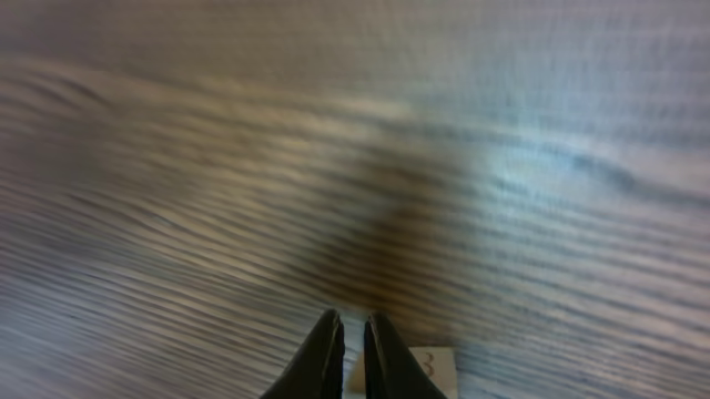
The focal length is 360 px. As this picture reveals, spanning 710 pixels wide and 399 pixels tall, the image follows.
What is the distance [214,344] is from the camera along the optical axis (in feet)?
0.45

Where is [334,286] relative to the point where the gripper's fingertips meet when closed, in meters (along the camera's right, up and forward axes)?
(-0.006, 0.004, 0.031)

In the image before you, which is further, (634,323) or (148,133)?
(148,133)

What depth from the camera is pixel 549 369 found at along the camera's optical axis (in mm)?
111

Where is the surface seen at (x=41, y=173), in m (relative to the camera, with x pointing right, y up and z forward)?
(-0.135, 0.011, 0.155)

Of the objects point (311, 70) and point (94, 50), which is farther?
point (94, 50)

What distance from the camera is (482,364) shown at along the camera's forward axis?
0.12 m

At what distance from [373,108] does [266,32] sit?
5.0 cm

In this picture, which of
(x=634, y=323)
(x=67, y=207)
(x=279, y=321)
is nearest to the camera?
(x=634, y=323)

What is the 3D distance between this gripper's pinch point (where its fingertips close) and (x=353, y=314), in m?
0.03

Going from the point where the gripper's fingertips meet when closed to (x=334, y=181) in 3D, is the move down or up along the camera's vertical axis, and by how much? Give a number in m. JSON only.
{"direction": "up", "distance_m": 0.041}

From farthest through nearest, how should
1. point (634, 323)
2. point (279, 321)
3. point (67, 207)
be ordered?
1. point (67, 207)
2. point (279, 321)
3. point (634, 323)

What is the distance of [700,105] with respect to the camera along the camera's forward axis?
0.10m

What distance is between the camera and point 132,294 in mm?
144

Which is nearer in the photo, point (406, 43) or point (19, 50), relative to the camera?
point (406, 43)

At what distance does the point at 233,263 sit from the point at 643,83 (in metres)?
0.15

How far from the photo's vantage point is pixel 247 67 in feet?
0.44

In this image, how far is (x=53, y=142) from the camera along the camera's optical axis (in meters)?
0.15

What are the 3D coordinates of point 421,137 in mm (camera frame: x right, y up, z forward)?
(23, 20, 120)

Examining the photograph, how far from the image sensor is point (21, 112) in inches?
6.22

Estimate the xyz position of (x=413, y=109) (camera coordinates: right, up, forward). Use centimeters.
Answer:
(2.1, 3.0, 12.1)

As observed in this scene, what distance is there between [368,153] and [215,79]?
0.07 metres

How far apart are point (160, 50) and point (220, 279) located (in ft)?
0.31

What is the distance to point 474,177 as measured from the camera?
11.6 centimetres

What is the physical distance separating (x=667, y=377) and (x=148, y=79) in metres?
0.20

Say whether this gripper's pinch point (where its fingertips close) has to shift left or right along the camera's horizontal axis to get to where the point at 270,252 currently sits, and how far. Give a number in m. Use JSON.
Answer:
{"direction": "left", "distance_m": 0.030}

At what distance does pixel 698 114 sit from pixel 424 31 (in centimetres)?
8.4
